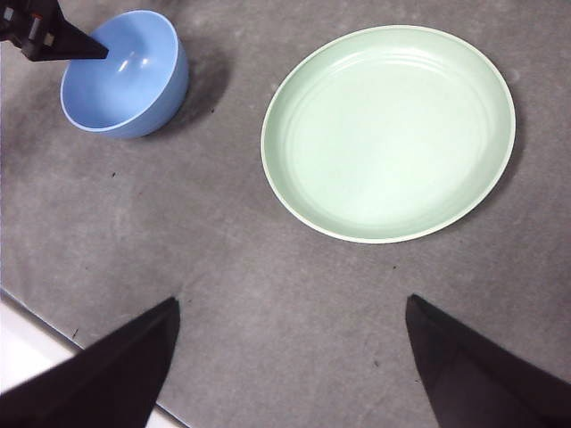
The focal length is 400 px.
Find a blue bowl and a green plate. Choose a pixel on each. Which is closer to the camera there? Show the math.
Blue bowl: at (126, 75), depth ≈ 44.5 cm
Green plate: at (388, 134), depth ≈ 35.0 cm
Comparison: 35.0 < 44.5
Answer: green plate
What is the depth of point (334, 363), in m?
0.30
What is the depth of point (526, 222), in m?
0.30
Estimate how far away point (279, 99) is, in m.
0.37
